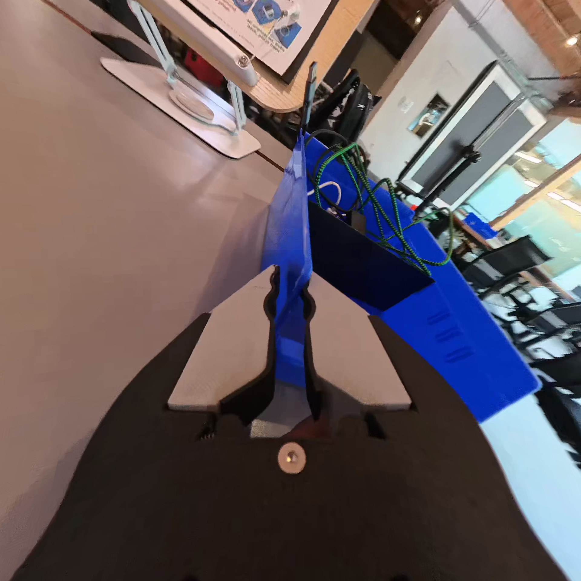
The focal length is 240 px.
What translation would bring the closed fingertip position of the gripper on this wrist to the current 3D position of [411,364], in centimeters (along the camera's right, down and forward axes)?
(3.7, 3.7, -7.8)

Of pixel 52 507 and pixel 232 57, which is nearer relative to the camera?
pixel 52 507

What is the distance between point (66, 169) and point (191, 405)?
0.247m

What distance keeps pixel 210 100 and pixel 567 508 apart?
849mm

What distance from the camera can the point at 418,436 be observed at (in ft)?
0.187

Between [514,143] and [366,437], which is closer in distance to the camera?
[366,437]

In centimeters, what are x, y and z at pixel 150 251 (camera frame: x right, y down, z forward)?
(-11.2, -3.1, 19.5)

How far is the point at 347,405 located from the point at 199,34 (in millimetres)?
389

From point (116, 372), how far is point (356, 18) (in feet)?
1.441

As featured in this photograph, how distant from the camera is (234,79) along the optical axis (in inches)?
11.77

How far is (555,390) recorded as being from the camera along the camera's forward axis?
1.431 m

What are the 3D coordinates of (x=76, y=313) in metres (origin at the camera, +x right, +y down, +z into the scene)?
(-0.124, 0.013, 0.141)

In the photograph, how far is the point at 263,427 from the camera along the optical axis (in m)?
0.158

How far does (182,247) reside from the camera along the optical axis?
0.711 ft

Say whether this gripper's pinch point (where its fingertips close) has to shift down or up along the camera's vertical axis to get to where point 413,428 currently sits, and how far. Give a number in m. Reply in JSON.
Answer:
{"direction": "down", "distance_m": 0.048}

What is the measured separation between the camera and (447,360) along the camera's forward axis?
9.04 inches

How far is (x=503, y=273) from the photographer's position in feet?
8.423

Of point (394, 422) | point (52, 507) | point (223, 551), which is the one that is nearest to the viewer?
point (223, 551)

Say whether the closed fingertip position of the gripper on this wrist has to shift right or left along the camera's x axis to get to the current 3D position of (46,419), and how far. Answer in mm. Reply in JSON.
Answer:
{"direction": "left", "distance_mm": 109}

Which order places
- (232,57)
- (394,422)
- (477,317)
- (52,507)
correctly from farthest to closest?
1. (232,57)
2. (477,317)
3. (52,507)
4. (394,422)

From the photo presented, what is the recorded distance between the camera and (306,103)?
248 millimetres

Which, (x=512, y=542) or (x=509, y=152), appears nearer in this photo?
(x=512, y=542)

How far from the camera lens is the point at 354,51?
7.099ft

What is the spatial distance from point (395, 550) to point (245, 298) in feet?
0.274

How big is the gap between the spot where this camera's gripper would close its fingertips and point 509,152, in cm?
92.9

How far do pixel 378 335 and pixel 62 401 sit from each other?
14.7 cm

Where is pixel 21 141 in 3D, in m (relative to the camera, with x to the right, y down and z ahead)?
(-0.214, -0.118, 0.194)
